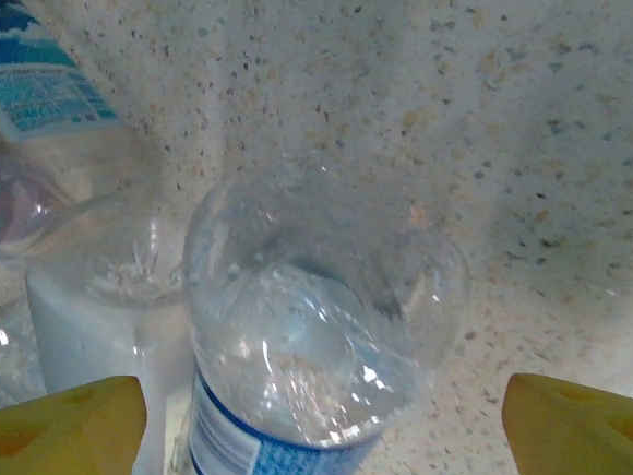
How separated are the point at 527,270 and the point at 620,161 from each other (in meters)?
0.032

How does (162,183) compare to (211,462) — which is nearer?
(211,462)

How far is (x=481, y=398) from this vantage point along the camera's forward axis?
0.127 m

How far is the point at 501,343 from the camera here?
0.118m

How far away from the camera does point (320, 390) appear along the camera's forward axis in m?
0.089

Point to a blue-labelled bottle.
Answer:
(295, 334)

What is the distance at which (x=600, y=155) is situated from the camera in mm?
91

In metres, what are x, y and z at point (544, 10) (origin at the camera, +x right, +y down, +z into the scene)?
(0.046, -0.046, 0.087)

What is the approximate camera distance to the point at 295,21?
0.114 meters

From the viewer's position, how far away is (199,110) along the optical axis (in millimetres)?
142

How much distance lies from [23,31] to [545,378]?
0.598 feet

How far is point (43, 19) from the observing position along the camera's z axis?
0.164 m

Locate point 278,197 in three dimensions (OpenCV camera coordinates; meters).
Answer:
(-0.011, -0.012, 0.130)

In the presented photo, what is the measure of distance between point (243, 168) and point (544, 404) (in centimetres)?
10.6

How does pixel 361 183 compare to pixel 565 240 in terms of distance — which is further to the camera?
pixel 361 183

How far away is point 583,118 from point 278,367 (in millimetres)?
83

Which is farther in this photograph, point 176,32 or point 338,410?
point 176,32

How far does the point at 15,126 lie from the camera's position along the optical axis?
0.402 ft
